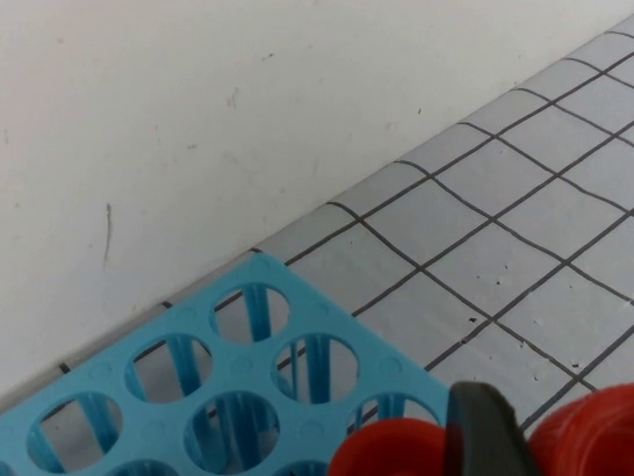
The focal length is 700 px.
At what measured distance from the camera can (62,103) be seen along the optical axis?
0.237m

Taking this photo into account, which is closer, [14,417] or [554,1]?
[14,417]

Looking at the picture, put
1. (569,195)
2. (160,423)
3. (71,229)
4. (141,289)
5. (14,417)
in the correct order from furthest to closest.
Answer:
1. (569,195)
2. (141,289)
3. (71,229)
4. (14,417)
5. (160,423)

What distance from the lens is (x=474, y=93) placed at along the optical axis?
40.2 cm

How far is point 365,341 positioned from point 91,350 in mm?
134

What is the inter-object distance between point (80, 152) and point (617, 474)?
0.204m

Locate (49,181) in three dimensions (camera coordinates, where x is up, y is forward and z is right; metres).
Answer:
(0.020, 0.247, -0.093)

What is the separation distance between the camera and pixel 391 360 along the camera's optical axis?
205mm

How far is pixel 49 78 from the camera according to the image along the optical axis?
9.07 inches

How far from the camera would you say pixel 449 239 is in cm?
32.8

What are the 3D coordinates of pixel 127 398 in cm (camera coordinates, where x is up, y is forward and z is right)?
(-4.7, 20.6, -5.6)

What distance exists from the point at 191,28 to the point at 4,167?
0.266ft

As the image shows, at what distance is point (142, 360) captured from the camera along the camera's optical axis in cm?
28.2

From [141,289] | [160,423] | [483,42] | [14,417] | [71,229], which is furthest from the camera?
[483,42]

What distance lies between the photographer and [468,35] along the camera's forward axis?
0.373 m

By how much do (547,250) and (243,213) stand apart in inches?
5.42

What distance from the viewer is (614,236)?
1.066 feet

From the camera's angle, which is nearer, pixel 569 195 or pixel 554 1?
pixel 569 195

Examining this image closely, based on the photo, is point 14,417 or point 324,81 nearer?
point 14,417

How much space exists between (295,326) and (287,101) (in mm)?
124

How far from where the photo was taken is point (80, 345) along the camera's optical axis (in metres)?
0.289

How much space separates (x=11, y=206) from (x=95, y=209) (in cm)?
3.1

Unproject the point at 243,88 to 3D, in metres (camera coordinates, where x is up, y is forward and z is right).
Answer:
(0.060, 0.286, -0.030)
